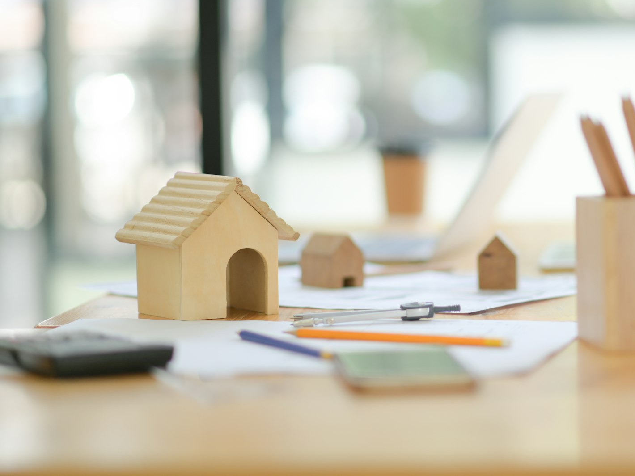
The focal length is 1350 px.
Input: In the real world, how long is the colored pencil at 397,336 (meters)? No need to be exact. Answer in JSON.
Output: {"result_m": 0.15}
Input: Can the hand, opened 0.05 meters, get around the tiny wooden house block at 206,249? Answer in JSON.
Output: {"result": false}
Input: How far is the smartphone at 402,370 located from the tiny wooden house block at 206,249 (meters)? No need to be exact. Answer in JSON.
Output: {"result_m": 0.26}
Input: Guess how far the colored pencil at 397,336 is from the lens. Measure in meters. No need to be exact. Answer in JSON.
Output: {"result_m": 0.93}
Input: How far are the colored pencil at 397,336 and the blue pencil at 281,344 from each other (meters)? No need to be exact. Answer in JSON.
Output: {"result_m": 0.08}
